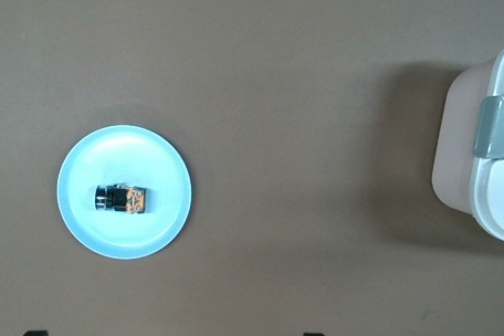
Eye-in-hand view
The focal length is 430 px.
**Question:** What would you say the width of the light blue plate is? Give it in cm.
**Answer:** About 18.3 cm.

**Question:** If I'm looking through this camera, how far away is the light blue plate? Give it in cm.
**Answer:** About 60.0 cm.

